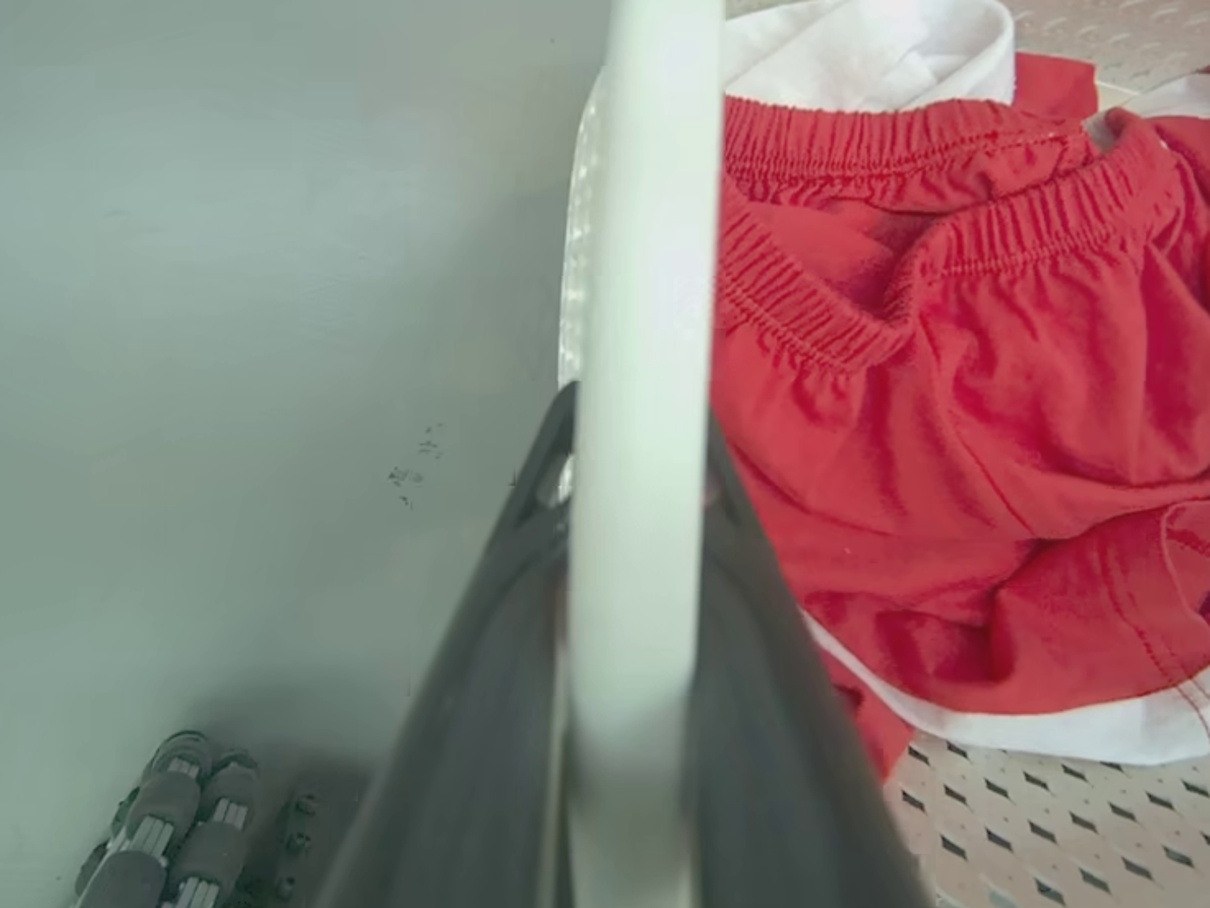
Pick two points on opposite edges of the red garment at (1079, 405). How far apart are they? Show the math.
True size ≈ 17.1 cm
Endpoints: (1057, 62), (1098, 701)
Size in the image = √((1098 − 1057)² + (701 − 62)²) = 640 px
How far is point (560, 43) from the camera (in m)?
0.35
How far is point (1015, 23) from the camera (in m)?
0.21
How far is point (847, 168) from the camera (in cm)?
19.4
